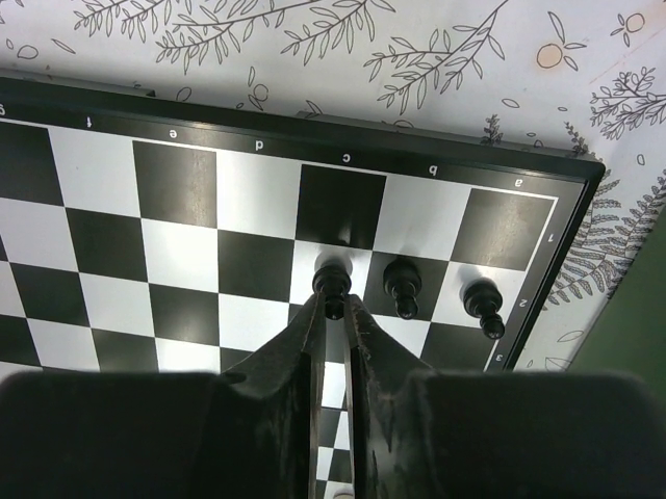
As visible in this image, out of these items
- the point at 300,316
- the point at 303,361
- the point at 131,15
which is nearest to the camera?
the point at 303,361

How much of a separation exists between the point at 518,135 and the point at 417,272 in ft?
0.216

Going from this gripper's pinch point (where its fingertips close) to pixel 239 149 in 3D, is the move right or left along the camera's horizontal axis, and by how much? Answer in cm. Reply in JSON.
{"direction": "left", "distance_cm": 3.3}

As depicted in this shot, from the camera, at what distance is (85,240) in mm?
171

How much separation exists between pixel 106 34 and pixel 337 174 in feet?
0.323

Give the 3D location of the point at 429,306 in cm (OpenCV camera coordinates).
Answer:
(4.0, 2.3, 17.6)

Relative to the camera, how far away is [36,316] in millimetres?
193

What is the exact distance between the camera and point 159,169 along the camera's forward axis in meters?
0.153

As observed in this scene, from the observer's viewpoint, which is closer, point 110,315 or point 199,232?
point 199,232

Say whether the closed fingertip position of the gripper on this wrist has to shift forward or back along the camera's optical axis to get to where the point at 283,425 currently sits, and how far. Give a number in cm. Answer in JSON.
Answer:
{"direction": "back", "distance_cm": 9.4}

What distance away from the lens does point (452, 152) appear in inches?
5.68

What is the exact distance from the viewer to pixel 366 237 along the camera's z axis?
161 millimetres

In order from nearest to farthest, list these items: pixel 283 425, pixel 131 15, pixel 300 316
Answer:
pixel 283 425
pixel 300 316
pixel 131 15

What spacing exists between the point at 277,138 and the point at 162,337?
11.3 centimetres

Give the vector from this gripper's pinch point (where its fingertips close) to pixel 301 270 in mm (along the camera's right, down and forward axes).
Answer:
(-13, -12, 22)

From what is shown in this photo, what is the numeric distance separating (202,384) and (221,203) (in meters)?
0.132

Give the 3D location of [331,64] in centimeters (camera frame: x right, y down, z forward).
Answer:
(-0.2, -6.9, 14.7)

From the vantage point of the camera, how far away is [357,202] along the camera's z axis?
0.506ft

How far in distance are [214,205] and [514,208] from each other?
115mm

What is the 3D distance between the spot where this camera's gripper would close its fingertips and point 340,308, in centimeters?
0.3

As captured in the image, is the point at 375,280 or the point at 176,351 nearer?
the point at 375,280

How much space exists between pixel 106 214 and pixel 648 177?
8.57 inches

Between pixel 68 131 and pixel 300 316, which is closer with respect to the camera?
pixel 300 316

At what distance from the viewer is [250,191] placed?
6.10 inches

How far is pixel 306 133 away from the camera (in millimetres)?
143

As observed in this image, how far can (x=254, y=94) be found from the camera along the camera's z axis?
154 millimetres

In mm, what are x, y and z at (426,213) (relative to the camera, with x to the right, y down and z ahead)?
(34, -15, 155)
